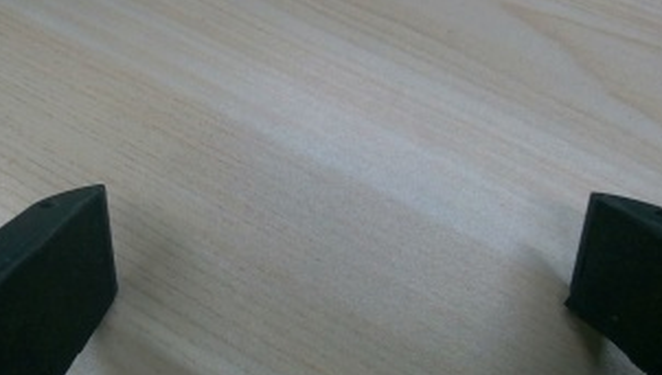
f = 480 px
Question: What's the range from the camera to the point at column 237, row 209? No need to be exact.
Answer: Looks like 14 centimeters.

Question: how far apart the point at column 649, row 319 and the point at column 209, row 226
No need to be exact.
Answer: I get 10 centimeters.

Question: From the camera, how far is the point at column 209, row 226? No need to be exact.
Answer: The depth is 14 centimeters.

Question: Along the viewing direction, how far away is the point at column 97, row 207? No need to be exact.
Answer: Depth: 9 centimeters.

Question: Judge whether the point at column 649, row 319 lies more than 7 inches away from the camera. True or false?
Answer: False.

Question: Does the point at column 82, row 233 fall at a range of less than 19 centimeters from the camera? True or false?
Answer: True.

